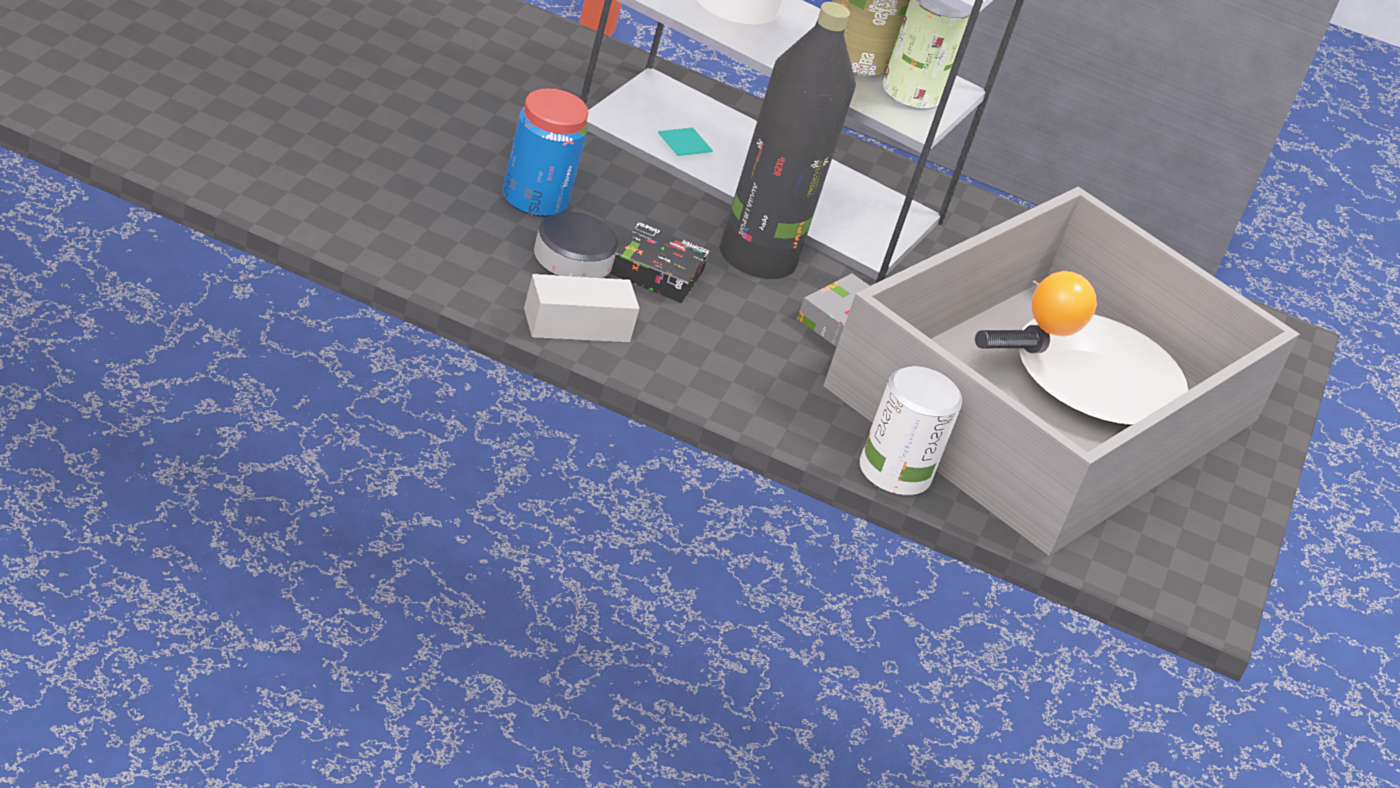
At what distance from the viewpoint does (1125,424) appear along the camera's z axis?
2.62m

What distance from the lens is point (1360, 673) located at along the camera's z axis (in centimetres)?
366.2

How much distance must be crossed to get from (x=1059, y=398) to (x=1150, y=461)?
0.14 meters

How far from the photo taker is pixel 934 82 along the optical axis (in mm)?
2647

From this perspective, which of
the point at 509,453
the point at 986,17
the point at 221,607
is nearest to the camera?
the point at 221,607

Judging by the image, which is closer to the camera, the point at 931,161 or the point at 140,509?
the point at 140,509

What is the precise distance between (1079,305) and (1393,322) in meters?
2.07

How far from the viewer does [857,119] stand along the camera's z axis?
8.661 feet

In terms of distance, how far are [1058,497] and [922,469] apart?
0.439 feet

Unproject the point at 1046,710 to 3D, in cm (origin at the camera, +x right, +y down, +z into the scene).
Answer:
(48.0, 43.8, 343.1)

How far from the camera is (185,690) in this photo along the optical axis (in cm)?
307.5

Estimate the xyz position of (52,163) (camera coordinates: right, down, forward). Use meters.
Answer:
(-0.669, -0.238, 2.560)

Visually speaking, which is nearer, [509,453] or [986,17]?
[509,453]

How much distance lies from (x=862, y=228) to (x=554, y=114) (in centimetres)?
39.5

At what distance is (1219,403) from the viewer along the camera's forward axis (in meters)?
2.55

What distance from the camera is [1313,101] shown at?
199.89 inches

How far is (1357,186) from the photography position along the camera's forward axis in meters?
4.84
